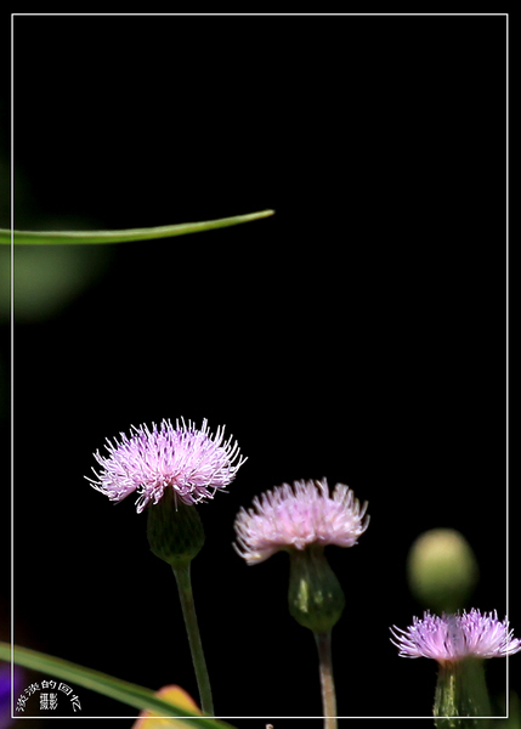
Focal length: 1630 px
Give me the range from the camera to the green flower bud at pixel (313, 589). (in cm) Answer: The camera is 29.1 centimeters from the green flower bud at pixel (313, 589).
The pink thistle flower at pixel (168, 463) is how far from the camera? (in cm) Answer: The pink thistle flower at pixel (168, 463) sits about 33.7 centimeters away.
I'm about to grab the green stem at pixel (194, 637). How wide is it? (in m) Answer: Roughly 0.002 meters.
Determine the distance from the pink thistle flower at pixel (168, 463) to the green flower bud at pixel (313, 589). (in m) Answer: The distance is about 0.058 meters.
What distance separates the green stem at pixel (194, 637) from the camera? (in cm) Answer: Maybe 30.3 centimeters.
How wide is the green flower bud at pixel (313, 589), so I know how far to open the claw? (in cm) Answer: It measures about 0.9 centimeters.
